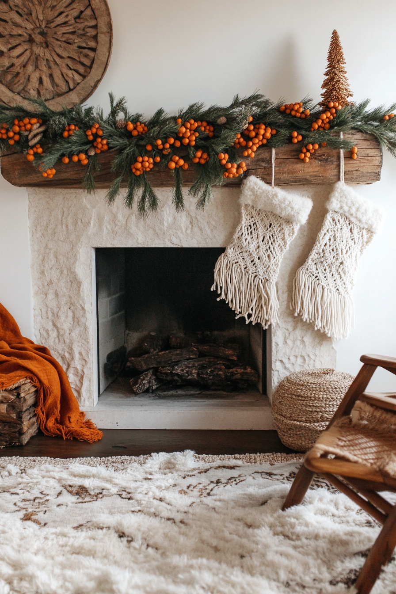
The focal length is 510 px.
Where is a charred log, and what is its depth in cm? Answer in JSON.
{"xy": [210, 374], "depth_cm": 181.0}
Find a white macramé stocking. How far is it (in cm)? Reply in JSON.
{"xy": [335, 262], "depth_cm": 157.3}
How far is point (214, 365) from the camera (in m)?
1.822
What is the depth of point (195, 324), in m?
1.956
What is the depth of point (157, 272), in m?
1.938
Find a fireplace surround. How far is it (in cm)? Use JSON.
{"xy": [163, 229], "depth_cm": 164.4}
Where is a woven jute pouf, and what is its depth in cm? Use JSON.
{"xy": [307, 405], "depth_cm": 145.4}
